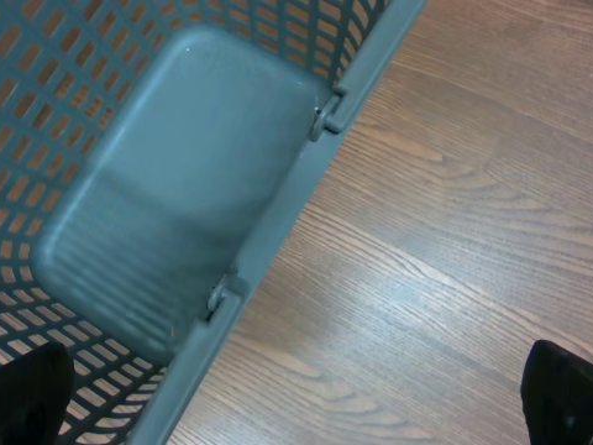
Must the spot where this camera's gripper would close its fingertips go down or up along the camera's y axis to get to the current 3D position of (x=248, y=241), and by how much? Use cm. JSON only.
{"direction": "up", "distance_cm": 2.5}

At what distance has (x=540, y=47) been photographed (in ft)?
1.588

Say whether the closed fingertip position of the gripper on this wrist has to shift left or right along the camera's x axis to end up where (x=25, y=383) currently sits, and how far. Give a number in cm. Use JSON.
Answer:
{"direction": "left", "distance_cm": 5.2}

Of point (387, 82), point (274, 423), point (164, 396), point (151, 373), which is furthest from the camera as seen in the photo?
point (387, 82)

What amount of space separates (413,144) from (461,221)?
0.105m

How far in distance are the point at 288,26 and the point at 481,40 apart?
0.813ft

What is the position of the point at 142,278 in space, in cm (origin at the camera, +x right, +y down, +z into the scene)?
(-17.3, 6.3, 44.7)

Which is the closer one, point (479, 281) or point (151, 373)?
point (151, 373)

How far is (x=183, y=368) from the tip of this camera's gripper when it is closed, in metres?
0.099

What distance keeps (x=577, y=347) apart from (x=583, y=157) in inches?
8.34

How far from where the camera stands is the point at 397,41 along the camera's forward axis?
19.6 centimetres

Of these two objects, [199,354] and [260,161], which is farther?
[260,161]

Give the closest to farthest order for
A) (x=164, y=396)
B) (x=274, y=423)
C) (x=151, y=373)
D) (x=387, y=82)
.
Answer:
(x=164, y=396)
(x=151, y=373)
(x=274, y=423)
(x=387, y=82)

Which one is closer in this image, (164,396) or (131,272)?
(164,396)

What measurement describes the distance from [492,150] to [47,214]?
1.686 feet

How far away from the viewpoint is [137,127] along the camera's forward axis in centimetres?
47.1

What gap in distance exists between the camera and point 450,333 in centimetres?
43.9

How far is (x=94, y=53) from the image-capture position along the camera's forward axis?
1.300 feet

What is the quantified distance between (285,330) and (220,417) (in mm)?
118

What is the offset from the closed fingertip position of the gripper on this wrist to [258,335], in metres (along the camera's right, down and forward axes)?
(-0.039, 0.092, 0.352)

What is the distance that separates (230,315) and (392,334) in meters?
0.304

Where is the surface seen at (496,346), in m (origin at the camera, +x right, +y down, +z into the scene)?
(0.041, 0.025, 0.082)

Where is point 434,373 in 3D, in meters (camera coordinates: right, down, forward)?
(0.148, 0.163, 0.433)

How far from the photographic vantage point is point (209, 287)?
441 millimetres

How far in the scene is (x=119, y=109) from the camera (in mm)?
461

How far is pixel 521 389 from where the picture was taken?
0.074 metres

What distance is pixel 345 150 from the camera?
0.476 metres
